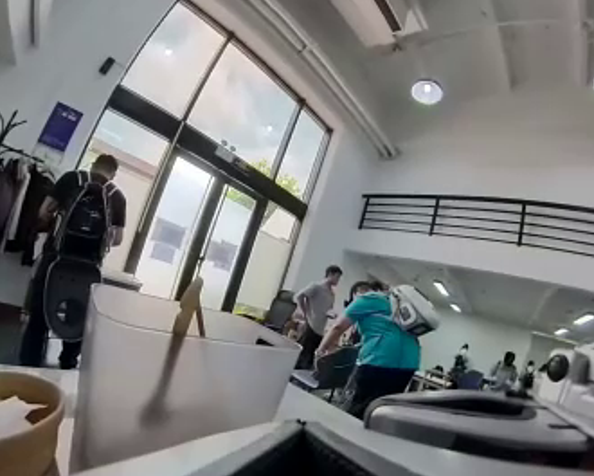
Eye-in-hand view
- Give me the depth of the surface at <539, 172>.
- 3.88 meters
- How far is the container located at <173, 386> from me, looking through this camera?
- 0.31 meters
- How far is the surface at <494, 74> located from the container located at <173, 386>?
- 6.58 meters
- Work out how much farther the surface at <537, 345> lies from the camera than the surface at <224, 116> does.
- 1.90 meters
